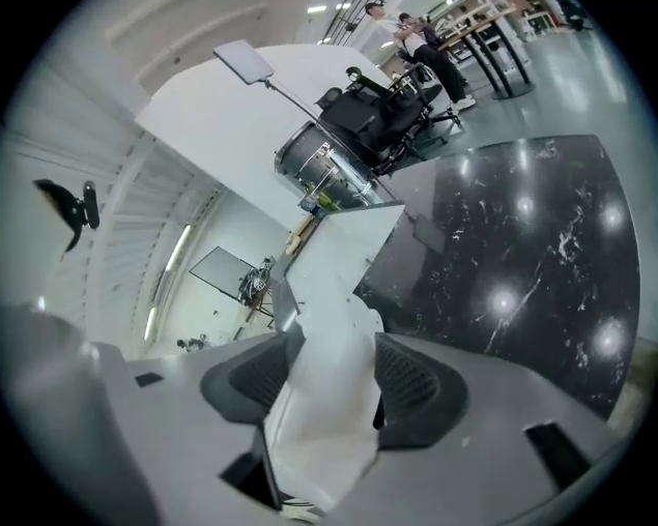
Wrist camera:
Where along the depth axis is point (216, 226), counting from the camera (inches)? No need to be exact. 153 in or so.
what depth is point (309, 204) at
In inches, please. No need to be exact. 32 in.
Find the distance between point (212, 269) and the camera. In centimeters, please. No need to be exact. Point (212, 269) sits about 259 cm away.
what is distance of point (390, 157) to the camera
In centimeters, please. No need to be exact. Maybe 159 cm.
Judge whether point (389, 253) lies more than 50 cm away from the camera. No.
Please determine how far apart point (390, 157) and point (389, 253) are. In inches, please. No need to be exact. 77 in
